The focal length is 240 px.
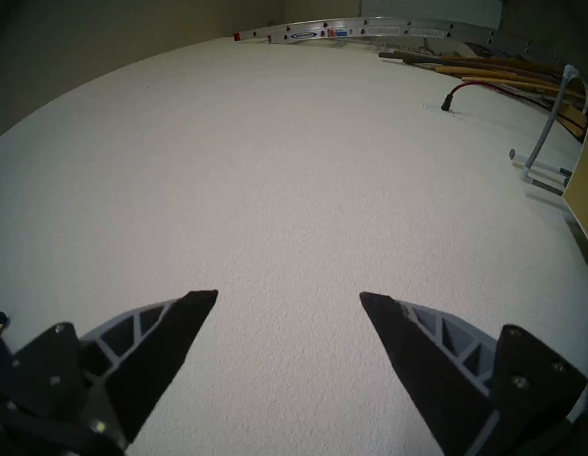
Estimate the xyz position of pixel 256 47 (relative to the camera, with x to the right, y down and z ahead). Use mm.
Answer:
(-281, -1372, 1701)

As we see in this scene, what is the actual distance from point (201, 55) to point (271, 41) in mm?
658

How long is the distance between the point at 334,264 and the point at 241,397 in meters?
0.198

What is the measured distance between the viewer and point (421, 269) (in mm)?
334

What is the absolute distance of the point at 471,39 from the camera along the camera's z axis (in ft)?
4.468

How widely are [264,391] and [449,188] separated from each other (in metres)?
0.492

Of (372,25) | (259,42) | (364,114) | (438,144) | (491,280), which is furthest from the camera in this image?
(259,42)

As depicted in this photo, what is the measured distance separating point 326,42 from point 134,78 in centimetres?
152.8

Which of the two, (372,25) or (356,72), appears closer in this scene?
(356,72)

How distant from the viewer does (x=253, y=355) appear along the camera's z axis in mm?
252

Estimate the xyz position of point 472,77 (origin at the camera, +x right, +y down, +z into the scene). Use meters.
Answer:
(1.072, -0.902, 1.241)

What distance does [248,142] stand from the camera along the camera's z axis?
586mm

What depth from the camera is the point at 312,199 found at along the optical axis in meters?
0.437

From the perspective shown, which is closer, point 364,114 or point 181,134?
point 181,134

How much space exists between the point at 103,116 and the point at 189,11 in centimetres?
182.2

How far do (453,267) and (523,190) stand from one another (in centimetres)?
36.6

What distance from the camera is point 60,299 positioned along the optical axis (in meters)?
0.279

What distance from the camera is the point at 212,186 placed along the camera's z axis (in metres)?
0.461

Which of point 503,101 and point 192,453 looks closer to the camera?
point 192,453

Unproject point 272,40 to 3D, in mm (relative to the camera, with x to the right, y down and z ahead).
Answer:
(-175, -1540, 1833)

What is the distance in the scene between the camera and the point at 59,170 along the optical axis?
512 mm

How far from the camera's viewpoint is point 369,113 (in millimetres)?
737

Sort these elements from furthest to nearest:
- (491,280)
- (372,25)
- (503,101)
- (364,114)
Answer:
(372,25) → (503,101) → (364,114) → (491,280)
